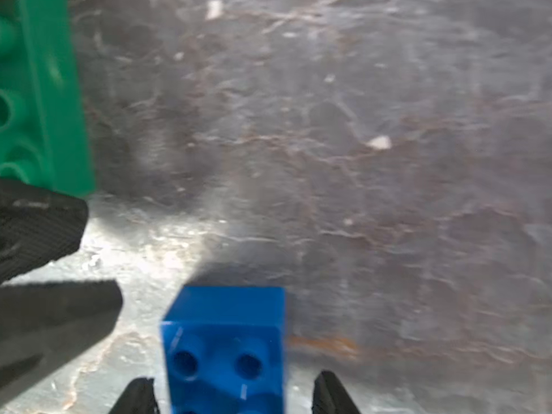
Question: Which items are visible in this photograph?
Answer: Blue block, green studded block, dark gripper fingers, grey surface

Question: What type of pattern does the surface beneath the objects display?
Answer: Mottled, stone-like pattern with irregular veins

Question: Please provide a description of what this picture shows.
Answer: A blue block lies near the dark fingers of a gripper on a grey, stone-like surface, with part of a green studded block visible at the upper left.

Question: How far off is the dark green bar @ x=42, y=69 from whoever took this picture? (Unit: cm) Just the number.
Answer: 8.6

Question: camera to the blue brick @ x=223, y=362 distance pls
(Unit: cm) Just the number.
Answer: 9.7

